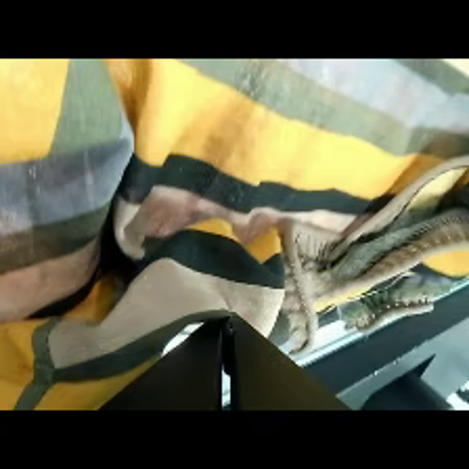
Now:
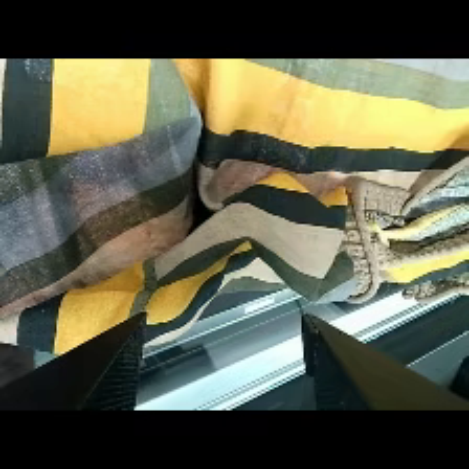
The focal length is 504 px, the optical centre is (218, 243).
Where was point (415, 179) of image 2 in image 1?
[349, 222]
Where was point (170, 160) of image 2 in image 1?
[83, 189]
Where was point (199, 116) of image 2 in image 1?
[132, 138]
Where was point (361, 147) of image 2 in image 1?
[304, 187]
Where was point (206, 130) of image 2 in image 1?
[135, 155]
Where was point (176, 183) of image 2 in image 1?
[88, 219]
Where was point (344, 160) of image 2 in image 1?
[285, 198]
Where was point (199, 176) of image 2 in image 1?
[118, 213]
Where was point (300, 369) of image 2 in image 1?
hidden
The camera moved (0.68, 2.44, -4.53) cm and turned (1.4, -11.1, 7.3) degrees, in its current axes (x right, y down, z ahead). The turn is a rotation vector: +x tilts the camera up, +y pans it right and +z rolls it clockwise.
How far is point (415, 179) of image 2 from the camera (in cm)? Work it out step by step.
Same point in image 1: (349, 222)
Lens distortion: small
With the camera's turn undone = (349, 222) rotated by (-1.4, 11.1, -7.3) degrees = (456, 209)
Disparity in x = 456 - 415 = 41 px
Pixels from centre = 456 - 218 = 238 px
Depth = (focal length × move right - pixels from centre × move ahead) / disparity = (504 × 0.68 - 238 × (-4.53)) / 41 = (342.72 - (-1078.14)) / 41 = 1420.86 / 41 = 34.7 cm
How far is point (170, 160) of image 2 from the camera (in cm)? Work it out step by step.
Same point in image 1: (83, 189)
Lens distortion: small
With the camera's turn undone = (83, 189) rotated by (-1.4, 11.1, -7.3) degrees = (179, 214)
Disparity in y = 214 - 160 = 54 px
Pixels from centre = 214 - 243 = -29 px
Depth = (focal length × move down - pixels from centre × move ahead) / disparity = (504 × 2.44 - (-29) × (-4.53)) / 54 = (1229.76 - 131.37) / 54 = 1098.39 / 54 = 20.3 cm
